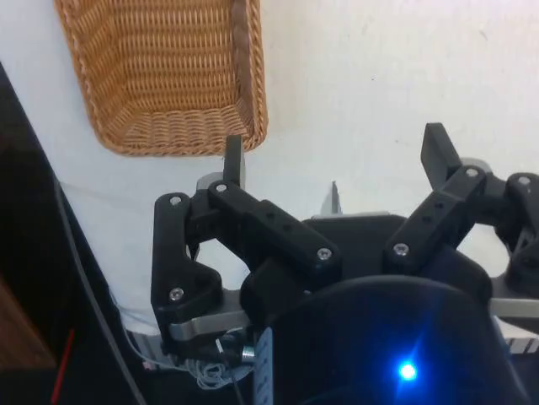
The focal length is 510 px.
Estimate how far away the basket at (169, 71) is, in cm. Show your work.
Physical size ≈ 18.9 cm
Edges: (78, 78), (264, 78)
Size in pixels = 264 − 78 = 186 px
Depth = focal length × physical size / size in pixels = 510 × 18.9 / 186 = 51.8 cm
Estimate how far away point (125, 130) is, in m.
0.60
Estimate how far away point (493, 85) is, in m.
0.61
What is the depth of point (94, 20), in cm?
51.3
